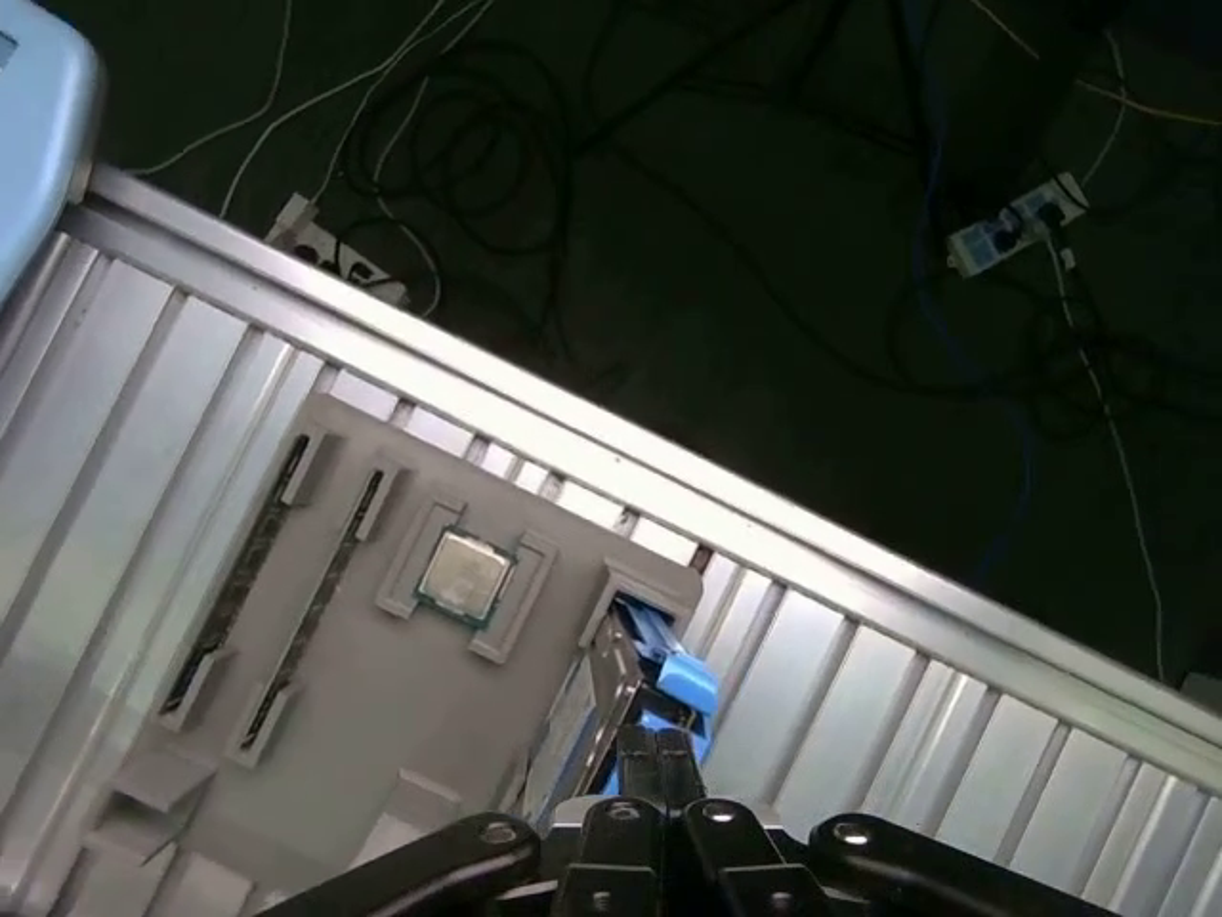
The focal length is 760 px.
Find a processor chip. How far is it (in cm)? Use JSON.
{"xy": [464, 577], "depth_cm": 34.1}
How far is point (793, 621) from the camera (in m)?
0.368
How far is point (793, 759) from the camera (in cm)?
36.7
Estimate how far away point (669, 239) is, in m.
1.215
